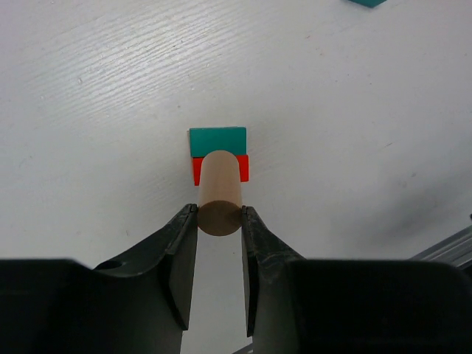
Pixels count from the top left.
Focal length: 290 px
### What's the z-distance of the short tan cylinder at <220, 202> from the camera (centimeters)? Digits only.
14

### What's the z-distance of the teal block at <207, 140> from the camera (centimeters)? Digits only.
25

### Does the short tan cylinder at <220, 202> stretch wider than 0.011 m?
Yes.

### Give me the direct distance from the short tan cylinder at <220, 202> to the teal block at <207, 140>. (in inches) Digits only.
5

